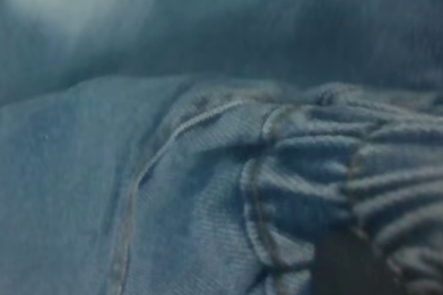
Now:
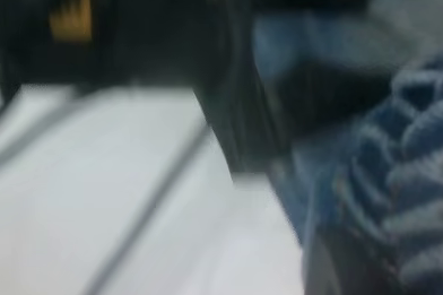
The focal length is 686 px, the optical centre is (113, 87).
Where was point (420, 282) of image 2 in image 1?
on the gripper
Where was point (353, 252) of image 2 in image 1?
on the gripper
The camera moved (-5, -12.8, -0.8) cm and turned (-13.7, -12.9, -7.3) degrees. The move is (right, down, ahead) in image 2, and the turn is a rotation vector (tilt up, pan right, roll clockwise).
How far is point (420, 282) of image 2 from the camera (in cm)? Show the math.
Match in image 1: it moves with the camera, so can't triangulate
Depth ≈ 10.1 cm
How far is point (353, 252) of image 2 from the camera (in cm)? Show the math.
Match in image 1: it moves with the camera, so can't triangulate
Depth ≈ 10.9 cm
